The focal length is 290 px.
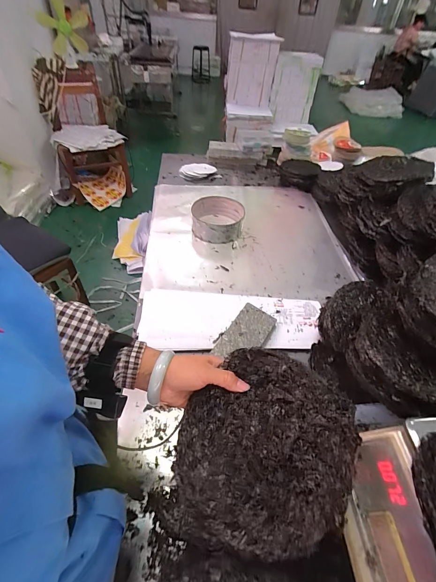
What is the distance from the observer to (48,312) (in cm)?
23.9

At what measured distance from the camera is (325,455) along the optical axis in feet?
1.085

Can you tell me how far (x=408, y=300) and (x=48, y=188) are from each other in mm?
2395

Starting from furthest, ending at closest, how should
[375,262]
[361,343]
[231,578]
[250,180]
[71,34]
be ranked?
[71,34] > [250,180] > [375,262] > [361,343] > [231,578]

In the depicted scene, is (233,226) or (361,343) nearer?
(361,343)

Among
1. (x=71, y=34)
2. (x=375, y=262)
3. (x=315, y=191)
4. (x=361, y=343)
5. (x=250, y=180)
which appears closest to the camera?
(x=361, y=343)

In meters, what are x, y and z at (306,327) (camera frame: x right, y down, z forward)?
(0.250, 0.102, 0.815)

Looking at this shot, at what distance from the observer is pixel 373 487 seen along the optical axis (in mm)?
403

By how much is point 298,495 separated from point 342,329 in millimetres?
426

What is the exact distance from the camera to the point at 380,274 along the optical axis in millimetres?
989

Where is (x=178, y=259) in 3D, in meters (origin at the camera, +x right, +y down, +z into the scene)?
(-0.155, -0.125, 1.148)

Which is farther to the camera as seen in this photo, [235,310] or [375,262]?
[375,262]

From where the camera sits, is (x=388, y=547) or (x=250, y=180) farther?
(x=250, y=180)

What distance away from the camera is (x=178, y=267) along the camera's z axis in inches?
46.01

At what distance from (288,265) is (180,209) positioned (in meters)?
0.501

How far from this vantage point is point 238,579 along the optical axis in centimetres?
30.5

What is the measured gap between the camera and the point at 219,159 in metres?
1.554

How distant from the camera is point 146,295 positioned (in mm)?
858

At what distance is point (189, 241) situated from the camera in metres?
1.092

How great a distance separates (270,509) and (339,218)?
45.37 inches

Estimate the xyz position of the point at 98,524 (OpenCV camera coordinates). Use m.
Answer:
(-0.132, 0.259, 0.322)

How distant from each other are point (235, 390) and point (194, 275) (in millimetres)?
653

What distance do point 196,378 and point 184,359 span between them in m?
0.036
